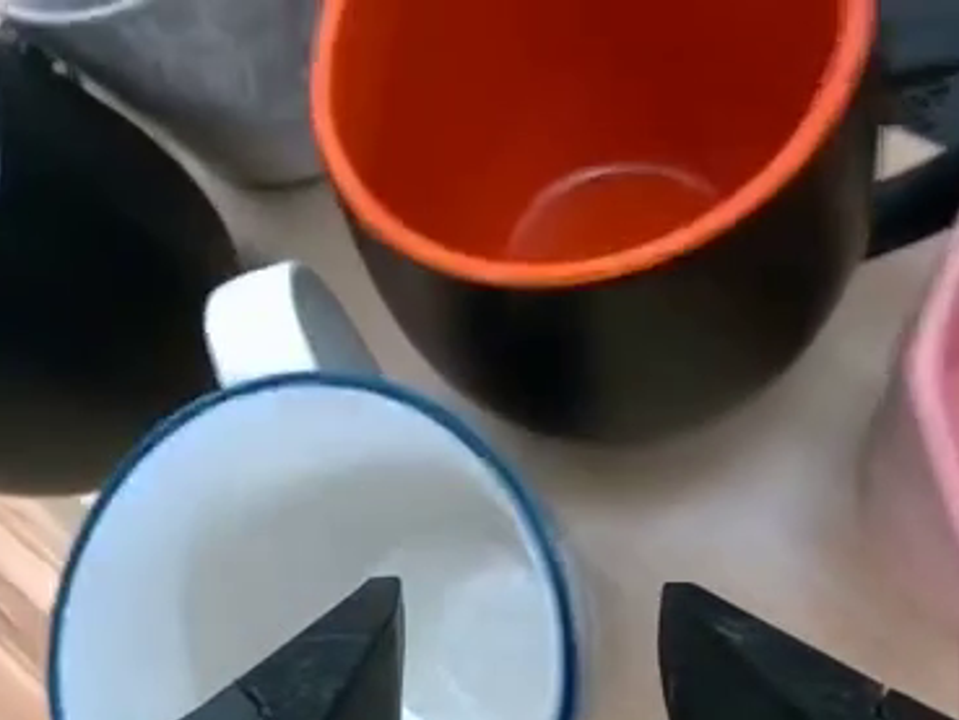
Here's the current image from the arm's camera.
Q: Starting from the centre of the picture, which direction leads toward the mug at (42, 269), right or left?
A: Left.
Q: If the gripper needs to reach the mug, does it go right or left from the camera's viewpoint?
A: Left.
